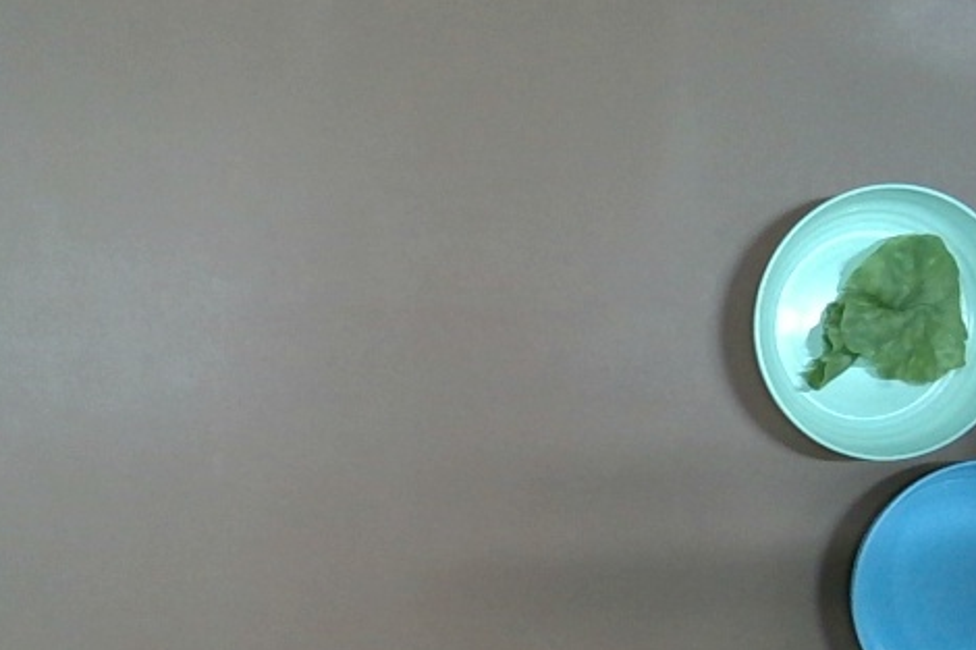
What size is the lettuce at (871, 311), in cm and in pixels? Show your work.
Actual span ≈ 9.5 cm
Edge pixels: (823, 314), (960, 306)
Span in the image = √((960 - 823)² + (314 - 306)²) = 137 px
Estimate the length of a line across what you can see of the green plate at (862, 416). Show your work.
Actual span ≈ 19.9 cm
Edge pixels: (888, 185), (888, 459)
Span in the image = 459 - 185 = 274 px
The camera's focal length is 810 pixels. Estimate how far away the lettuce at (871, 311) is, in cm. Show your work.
Depth = focal length · actual span / span in the image = 810 · 9.5 / 137 = 56.2 cm
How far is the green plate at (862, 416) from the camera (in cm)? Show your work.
Depth = focal length · actual span / span in the image = 810 · 19.9 / 274 = 58.8 cm
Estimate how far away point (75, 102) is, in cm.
57.5
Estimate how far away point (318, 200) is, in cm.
58.4
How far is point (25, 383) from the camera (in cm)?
58.5
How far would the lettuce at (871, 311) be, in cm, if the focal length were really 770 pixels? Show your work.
Depth = focal length · actual span / span in the image = 770 · 9.5 / 137 = 53.4 cm
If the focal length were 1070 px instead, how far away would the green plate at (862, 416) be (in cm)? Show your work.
Depth = focal length · actual span / span in the image = 1070 · 19.9 / 274 = 77.7 cm
